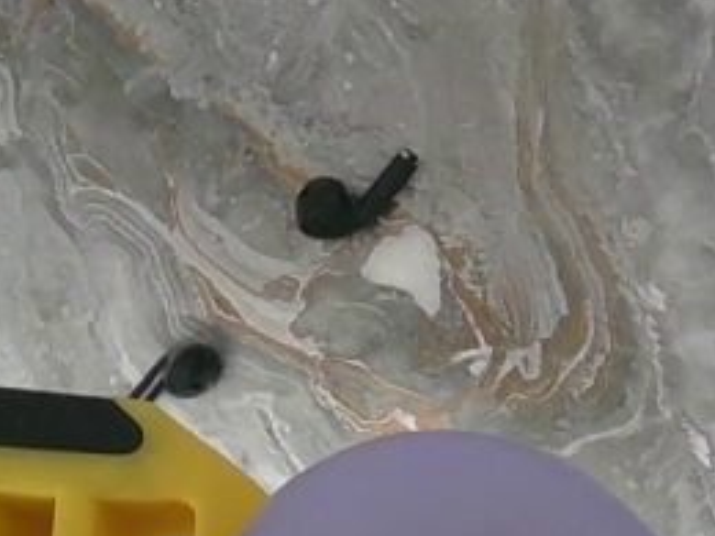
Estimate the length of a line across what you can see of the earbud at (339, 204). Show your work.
Actual size ≈ 2.8 cm
Opposite edges: (298, 217), (408, 183)
Apparent size = √((408 - 298)² + (217 - 183)²) = 115 px
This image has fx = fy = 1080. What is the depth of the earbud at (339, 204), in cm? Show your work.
Depth = focal length · actual size / apparent size = 1080 · 2.8 / 115 = 26.3 cm
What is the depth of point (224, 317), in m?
0.28
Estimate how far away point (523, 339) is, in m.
0.25
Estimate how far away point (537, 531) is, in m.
0.09
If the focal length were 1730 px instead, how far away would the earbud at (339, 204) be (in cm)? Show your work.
Depth = focal length · actual size / apparent size = 1730 · 2.8 / 115 = 42.1 cm
